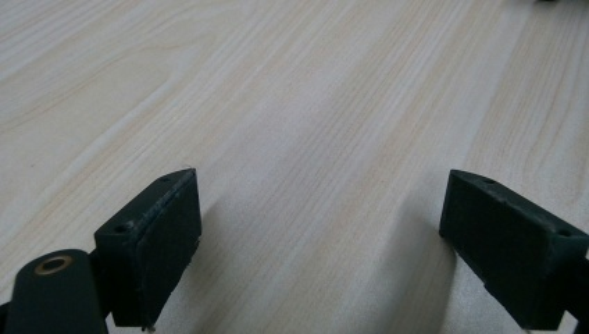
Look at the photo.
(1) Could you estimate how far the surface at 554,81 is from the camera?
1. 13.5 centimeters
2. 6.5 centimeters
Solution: 1
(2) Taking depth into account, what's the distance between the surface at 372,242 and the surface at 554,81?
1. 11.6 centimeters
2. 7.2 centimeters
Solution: 1
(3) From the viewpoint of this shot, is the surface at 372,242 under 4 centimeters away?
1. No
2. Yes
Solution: 1
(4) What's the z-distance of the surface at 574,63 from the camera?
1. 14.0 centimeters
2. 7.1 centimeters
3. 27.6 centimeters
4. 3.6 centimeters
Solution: 1
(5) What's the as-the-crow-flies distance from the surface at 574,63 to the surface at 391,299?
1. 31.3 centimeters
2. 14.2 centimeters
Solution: 2
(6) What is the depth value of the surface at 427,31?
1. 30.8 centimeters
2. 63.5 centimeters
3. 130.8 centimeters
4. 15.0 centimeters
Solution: 4
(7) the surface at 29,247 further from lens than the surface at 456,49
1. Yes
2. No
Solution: 2
